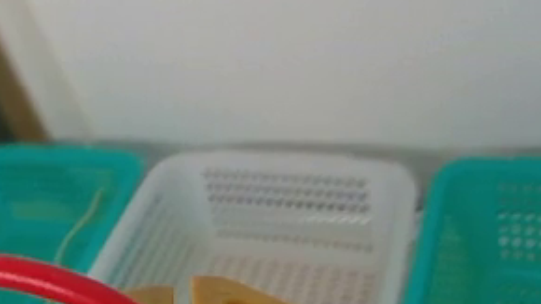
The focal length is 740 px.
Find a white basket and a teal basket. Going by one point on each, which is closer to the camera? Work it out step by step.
White basket: at (306, 228), depth ≈ 71.5 cm
Teal basket: at (527, 280), depth ≈ 62.7 cm
Compare the depths: 62.7 < 71.5
Closer to the camera: teal basket
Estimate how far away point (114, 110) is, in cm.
89.6
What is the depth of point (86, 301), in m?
0.073
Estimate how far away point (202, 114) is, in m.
0.842
